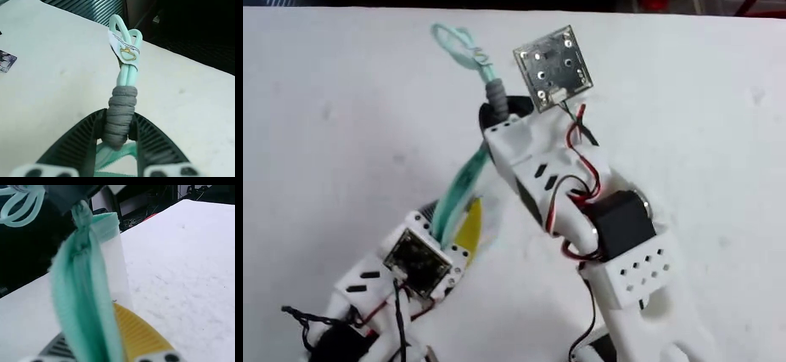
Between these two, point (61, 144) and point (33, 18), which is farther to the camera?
point (33, 18)

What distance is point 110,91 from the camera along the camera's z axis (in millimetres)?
392

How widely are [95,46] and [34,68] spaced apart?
147 millimetres

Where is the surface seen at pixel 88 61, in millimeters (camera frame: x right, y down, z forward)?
(-68, -63, 439)

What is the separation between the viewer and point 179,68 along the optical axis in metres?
0.42

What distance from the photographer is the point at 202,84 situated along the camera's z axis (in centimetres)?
39.6

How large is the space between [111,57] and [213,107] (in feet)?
0.81

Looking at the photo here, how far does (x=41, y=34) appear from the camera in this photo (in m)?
0.49

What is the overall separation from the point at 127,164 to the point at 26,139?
0.597 ft

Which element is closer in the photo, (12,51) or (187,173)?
(187,173)

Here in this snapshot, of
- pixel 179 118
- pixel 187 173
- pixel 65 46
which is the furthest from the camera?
pixel 65 46

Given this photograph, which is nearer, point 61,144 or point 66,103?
point 61,144

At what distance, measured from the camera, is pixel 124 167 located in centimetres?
31.0

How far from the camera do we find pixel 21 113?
0.37 metres

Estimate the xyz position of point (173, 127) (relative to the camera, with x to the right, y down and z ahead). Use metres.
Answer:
(0.104, 0.073, 0.348)

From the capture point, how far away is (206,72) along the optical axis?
41.1cm

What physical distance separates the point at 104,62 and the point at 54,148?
35.5cm

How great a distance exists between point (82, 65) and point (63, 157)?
36.0 cm

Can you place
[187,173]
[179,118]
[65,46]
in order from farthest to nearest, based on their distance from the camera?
[65,46], [179,118], [187,173]

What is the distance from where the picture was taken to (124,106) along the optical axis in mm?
132

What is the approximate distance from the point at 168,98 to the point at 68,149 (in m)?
0.32

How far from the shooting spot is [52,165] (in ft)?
0.27

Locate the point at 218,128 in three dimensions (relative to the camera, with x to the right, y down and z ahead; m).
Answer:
(0.190, 0.074, 0.346)
